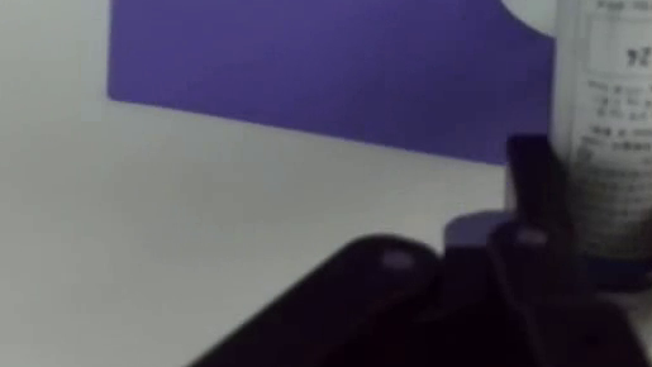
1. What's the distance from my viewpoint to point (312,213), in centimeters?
Roughly 27.7 centimeters.
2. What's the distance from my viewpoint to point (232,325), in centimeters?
Roughly 30.8 centimeters.
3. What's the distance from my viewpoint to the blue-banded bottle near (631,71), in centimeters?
Roughly 14.2 centimeters.
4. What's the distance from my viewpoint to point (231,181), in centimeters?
Roughly 27.2 centimeters.
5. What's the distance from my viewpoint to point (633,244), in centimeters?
Roughly 15.4 centimeters.
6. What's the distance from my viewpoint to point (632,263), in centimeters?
Roughly 15.5 centimeters.
